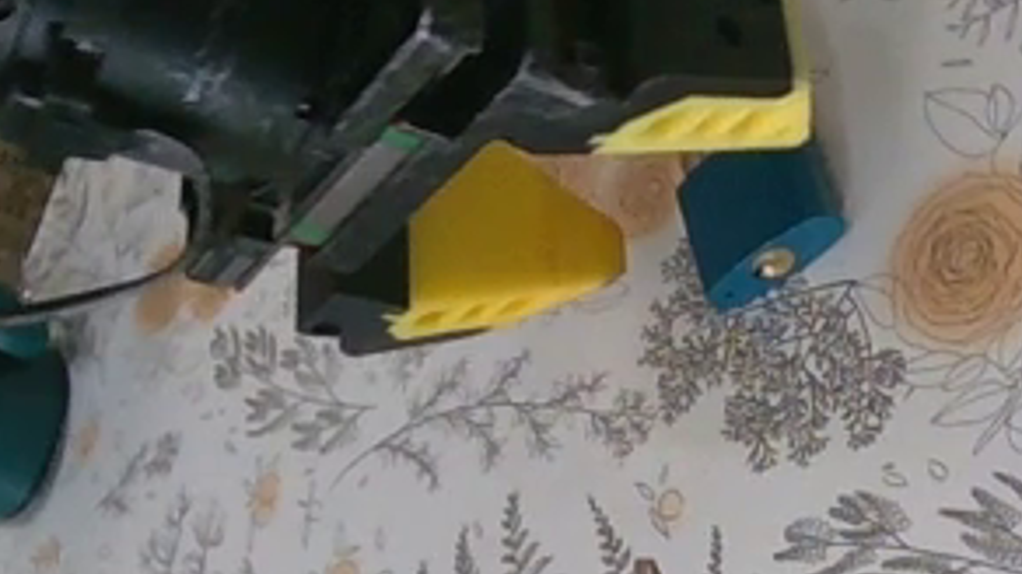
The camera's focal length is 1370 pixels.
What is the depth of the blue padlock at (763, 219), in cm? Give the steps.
Actual span ≈ 3.7 cm
Edge pixels: (689, 242), (836, 197)
Apparent span = sqrt((836 - 689)^2 + (242 - 197)^2) = 154 px
Depth = focal length * actual span / apparent span = 1370 * 3.7 / 154 = 32.9 cm
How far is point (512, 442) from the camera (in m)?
0.369
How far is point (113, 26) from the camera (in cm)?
20.3
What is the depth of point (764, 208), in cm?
31.3
